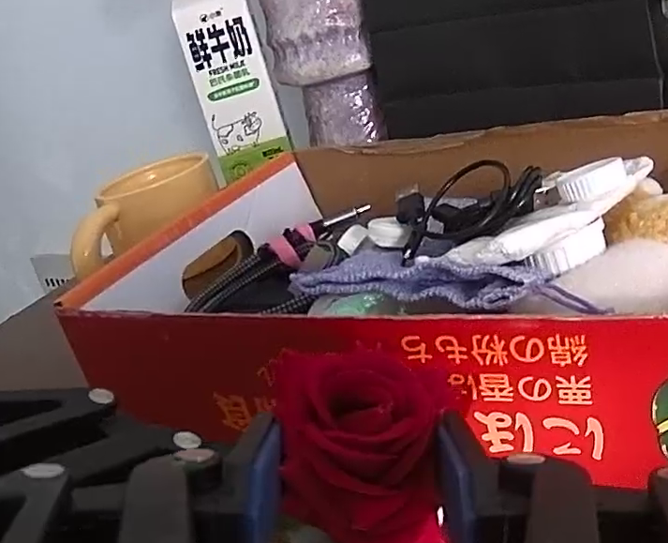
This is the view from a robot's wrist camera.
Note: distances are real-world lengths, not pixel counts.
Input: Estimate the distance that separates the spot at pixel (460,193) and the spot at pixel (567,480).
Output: I'd say 36.1 centimetres.
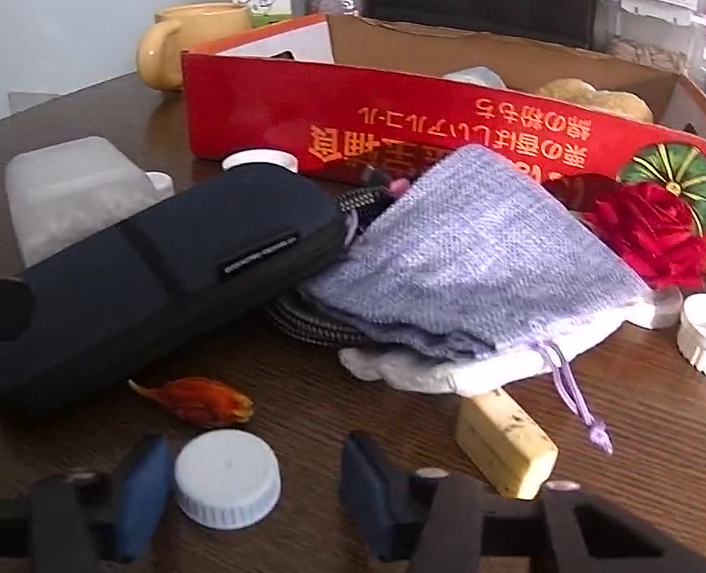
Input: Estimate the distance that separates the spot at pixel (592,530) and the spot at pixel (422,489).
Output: I'd say 3.1 centimetres.
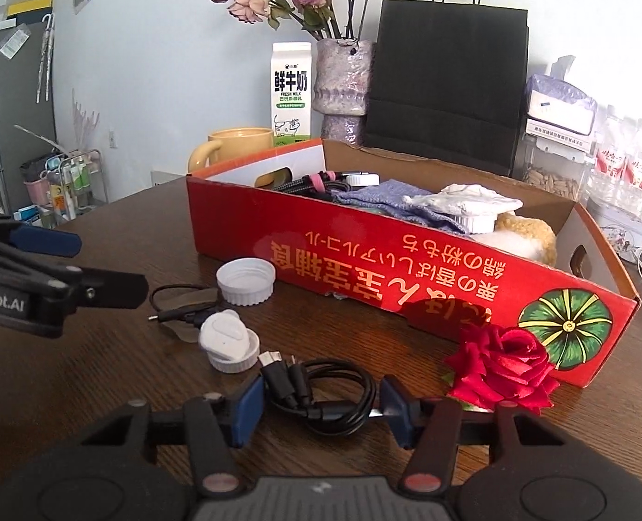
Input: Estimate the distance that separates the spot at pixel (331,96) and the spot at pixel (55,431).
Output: I'd say 61.1 centimetres.
